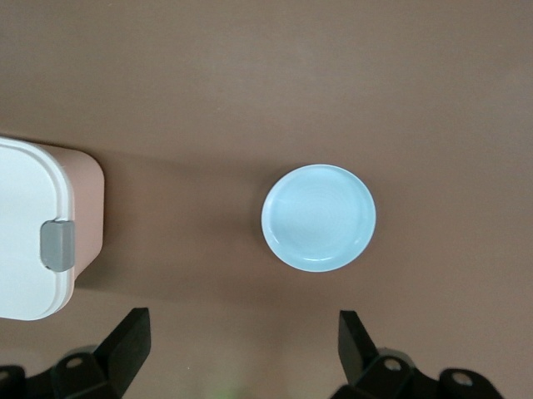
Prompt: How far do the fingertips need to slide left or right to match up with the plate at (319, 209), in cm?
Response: right 9.8 cm

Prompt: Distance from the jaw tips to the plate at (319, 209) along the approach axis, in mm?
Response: 372 mm

